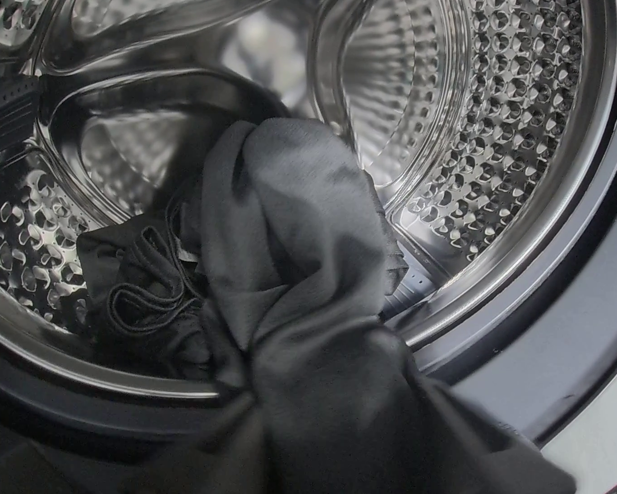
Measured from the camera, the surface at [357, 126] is 240 mm away.
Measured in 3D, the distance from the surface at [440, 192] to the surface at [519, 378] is 244 mm.
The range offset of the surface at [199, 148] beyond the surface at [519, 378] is 142 mm.
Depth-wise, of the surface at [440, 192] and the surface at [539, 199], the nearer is the surface at [539, 199].
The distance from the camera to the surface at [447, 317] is 109 mm.
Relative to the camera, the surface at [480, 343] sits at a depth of 88 mm.
